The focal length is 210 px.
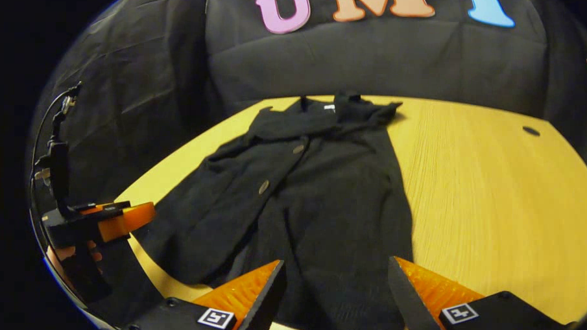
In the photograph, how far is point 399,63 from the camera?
56.5 centimetres

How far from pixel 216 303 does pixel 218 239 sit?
152 mm

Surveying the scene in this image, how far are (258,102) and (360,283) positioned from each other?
96.8 centimetres

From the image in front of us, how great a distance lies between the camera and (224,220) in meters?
0.25

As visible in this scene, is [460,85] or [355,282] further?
[460,85]

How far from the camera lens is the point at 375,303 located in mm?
123

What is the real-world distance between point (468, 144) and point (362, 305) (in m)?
0.35

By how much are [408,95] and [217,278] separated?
74.4 centimetres

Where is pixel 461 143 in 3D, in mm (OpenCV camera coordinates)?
(295, -56, 297)

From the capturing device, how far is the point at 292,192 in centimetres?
26.6

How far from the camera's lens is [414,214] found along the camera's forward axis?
0.20 metres

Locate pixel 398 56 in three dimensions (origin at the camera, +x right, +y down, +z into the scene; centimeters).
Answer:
(31.2, -41.7, 55.1)

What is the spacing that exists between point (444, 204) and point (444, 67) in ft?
1.87

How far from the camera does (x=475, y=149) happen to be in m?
0.27

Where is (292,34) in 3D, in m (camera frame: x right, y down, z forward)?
(-0.033, -0.583, 0.697)

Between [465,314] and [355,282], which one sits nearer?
[465,314]

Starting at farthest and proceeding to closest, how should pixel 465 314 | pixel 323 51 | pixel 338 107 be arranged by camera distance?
pixel 323 51
pixel 338 107
pixel 465 314

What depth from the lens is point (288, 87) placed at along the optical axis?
846 millimetres

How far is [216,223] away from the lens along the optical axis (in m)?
0.25

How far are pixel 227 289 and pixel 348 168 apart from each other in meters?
0.23

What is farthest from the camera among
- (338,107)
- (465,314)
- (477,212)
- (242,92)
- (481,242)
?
(242,92)

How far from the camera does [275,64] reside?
810 millimetres

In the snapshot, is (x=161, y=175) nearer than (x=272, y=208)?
No
